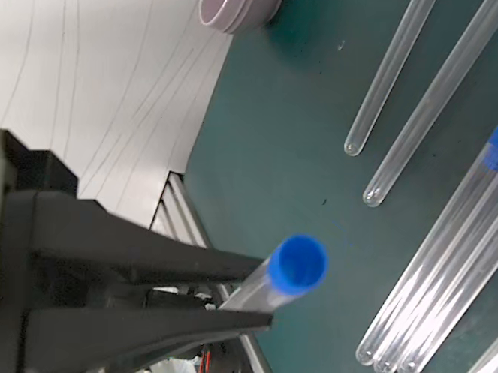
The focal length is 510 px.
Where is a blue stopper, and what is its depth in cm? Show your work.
Position in the image: (298, 260)
Endpoints: (277, 289), (319, 242)
Size in the image = √((319 - 277)² + (289 - 242)²) = 63 px
Physical size ≈ 1.9 cm
Depth = focal length · physical size / size in the image = 510 · 1.9 / 63 = 15.4 cm
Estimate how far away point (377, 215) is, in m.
0.352
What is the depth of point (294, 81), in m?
0.491
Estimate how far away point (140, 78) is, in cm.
66.6
